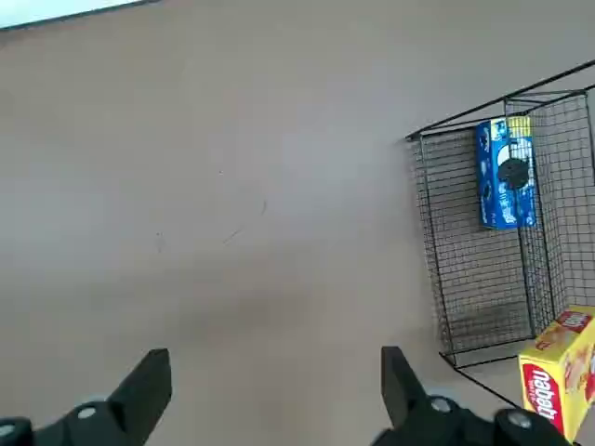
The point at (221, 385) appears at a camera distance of 650 millimetres.
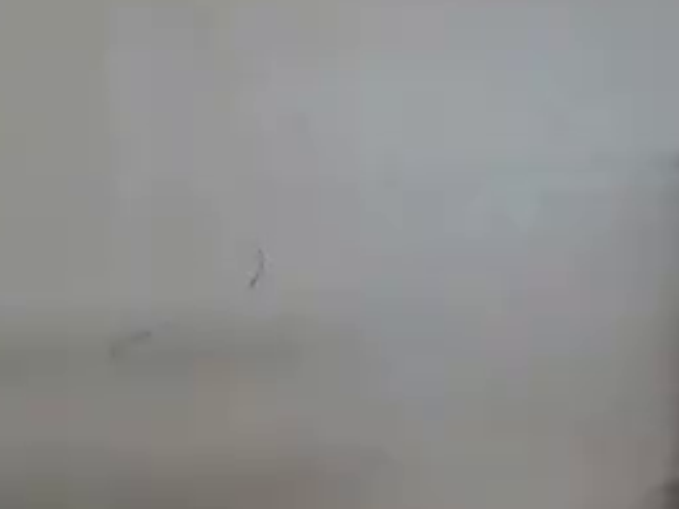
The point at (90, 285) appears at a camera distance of 586 millimetres.
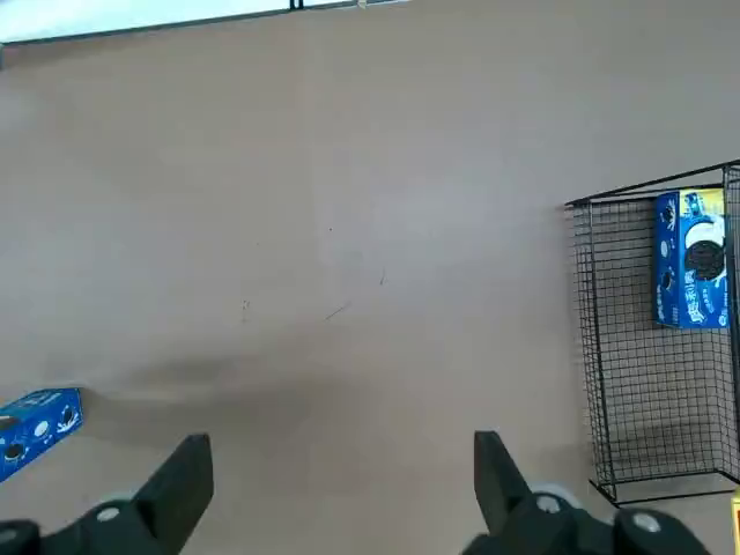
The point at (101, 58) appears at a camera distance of 611 millimetres.
